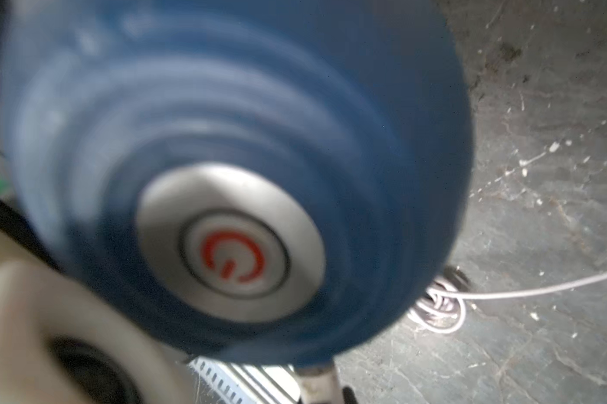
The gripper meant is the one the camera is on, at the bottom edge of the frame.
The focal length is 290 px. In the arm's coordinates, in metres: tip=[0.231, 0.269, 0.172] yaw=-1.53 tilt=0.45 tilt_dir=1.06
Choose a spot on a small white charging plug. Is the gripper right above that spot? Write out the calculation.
Small white charging plug: at (320, 389)
Going straight down, the gripper lands at: (406, 254)
Error right in the image: about 0.003 m
Error up in the image: about 0.015 m (measured in the arm's xy plane; from this camera angle, the point appears below the landing spot)
Image right, in the arm's axes = (cos(yaw), sin(yaw)) = (cos(-1.53), sin(-1.53)) = (0.041, -0.999)
Image up, in the arm's axes = (-sin(yaw), cos(yaw)) = (0.999, 0.041)
Move = error right * image right + error up * image up = 0.003 * (0.041, -0.999) + 0.015 * (0.999, 0.041) = (0.015, -0.002) m
Goal = tip + move = (0.231, 0.269) + (0.015, -0.002) = (0.246, 0.267) m
Length of the move = sqrt(0.015^2 + (-0.002)^2) = 0.015 m
Lined up (within 0.02 m)? 0.015 < 0.02, so yes
